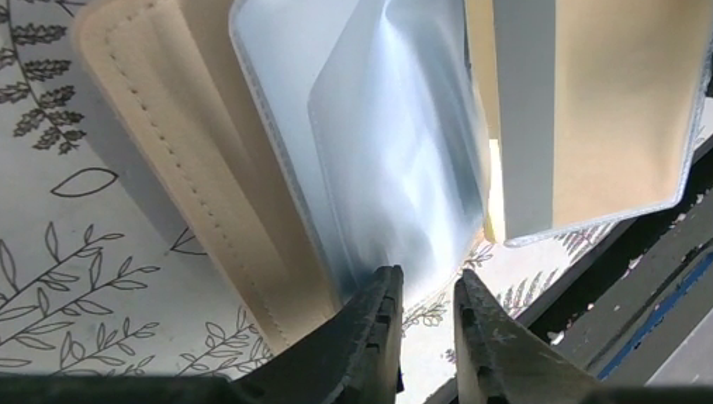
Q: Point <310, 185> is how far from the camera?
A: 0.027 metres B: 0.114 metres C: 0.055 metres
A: B
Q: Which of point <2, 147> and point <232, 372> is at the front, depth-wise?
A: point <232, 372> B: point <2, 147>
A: B
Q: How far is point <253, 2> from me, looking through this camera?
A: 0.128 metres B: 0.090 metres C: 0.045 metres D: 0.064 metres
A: B
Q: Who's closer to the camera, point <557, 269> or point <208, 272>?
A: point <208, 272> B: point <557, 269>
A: A
